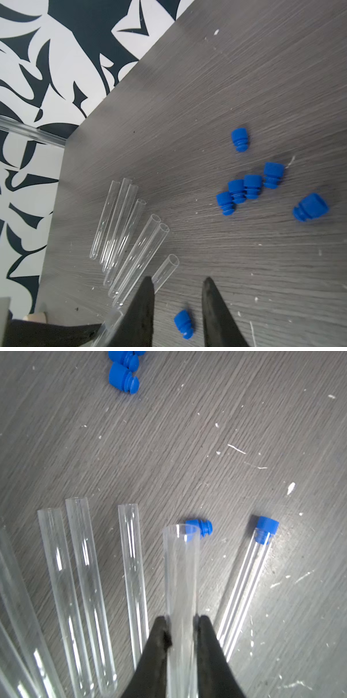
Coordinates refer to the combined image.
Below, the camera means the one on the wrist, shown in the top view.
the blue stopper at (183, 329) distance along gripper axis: 4.8 centimeters
